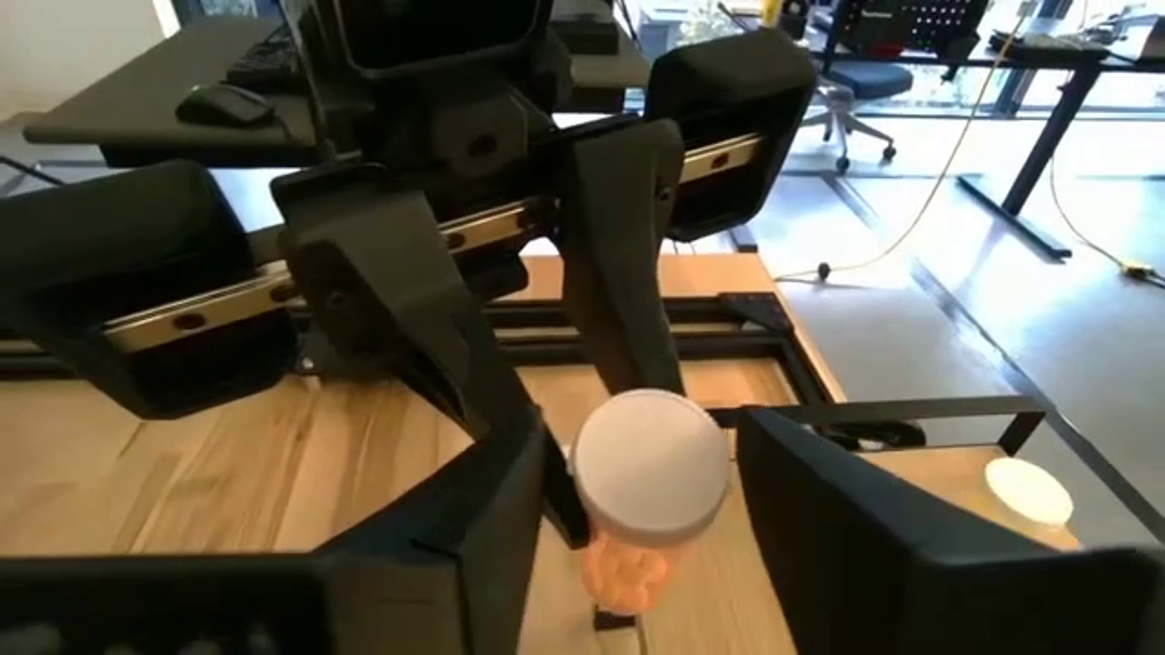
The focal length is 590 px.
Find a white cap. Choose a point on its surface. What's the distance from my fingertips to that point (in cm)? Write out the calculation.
Where the fingertips would meet: pixel (652, 428), depth ~ 10.9 cm
White cap: pixel (648, 453), depth ~ 10.0 cm
Forward = object depth - fingertip depth = 10.0 - 10.9 = -0.9 cm
Right of the fingertips ~ -0.1 cm
Down from the fingertips ~ 0.3 cm
Total distance = sqrt(forward**2 + right**2 + down**2) = sqrt((-0.9)**2 + (-0.1)**2 + 0.3**2) = 1.0 cm
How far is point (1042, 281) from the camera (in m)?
2.350
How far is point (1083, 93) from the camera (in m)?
2.371
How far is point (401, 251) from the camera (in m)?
0.124
